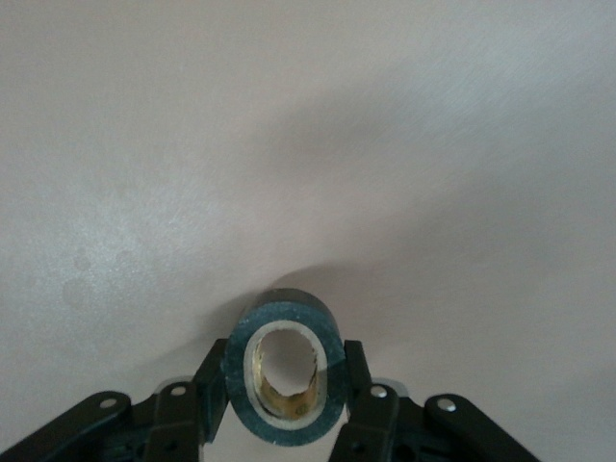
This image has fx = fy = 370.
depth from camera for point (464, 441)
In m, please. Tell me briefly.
0.093 m.
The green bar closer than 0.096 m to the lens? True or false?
I don't see any green bar in this image.
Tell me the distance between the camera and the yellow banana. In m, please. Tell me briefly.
The camera can't see the yellow banana from here.
